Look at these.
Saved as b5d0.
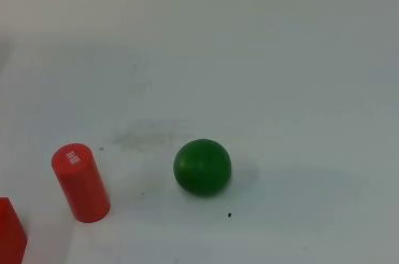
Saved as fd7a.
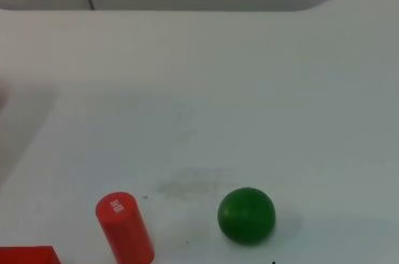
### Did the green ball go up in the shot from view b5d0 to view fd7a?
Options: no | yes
no

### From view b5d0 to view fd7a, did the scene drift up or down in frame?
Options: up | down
down

